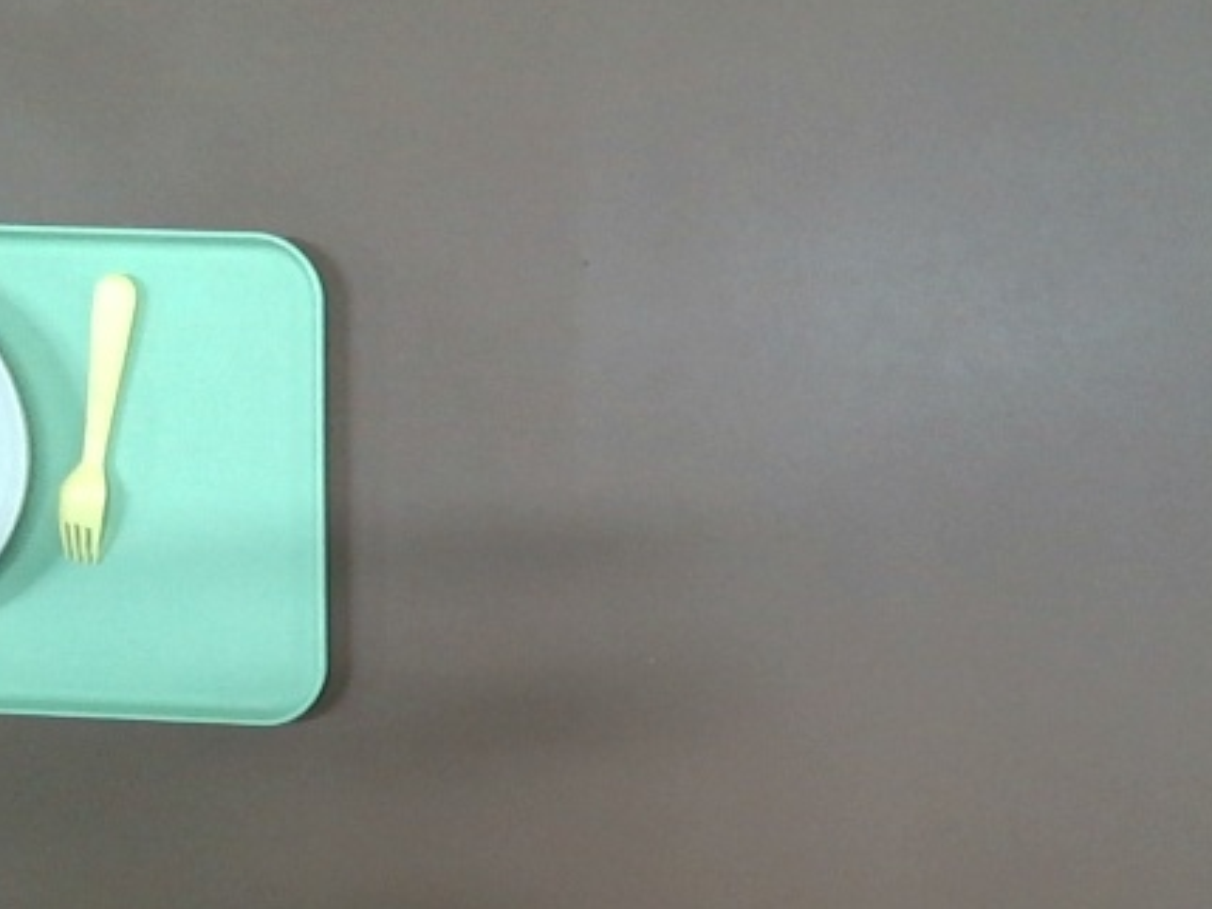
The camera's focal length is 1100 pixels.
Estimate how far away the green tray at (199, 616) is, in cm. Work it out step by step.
Real size ≈ 26.5 cm
Edge pixels: (57, 230), (57, 712)
Size in the image = 712 - 230 = 482 px
Depth = focal length · real size / size in the image = 1100 · 26.5 / 482 = 60.5 cm
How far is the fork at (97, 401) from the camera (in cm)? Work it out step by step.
Real size ≈ 15.7 cm
Edge pixels: (75, 560), (115, 275)
Size in the image = √((115 - 75)² + (560 - 275)²) = 288 px
Depth = focal length · real size / size in the image = 1100 · 15.7 / 288 = 60.0 cm
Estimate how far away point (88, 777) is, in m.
0.62
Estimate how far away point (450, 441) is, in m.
0.59
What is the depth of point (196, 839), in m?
0.62
